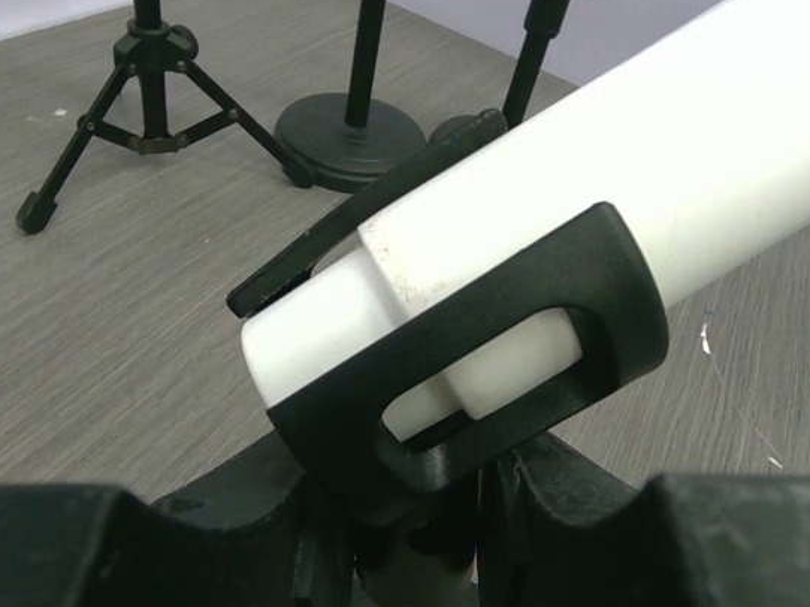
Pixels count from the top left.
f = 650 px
Compared with the fingertips, the round-base stand seen at <348, 153> sits off to the side by 0.05m left.
The tripod stand seen at <154, 51> is positioned to the gripper's left.
The forward distance from the fingertips along the gripper's pointing direction to the tripod stand seen at <154, 51> is 0.26m.
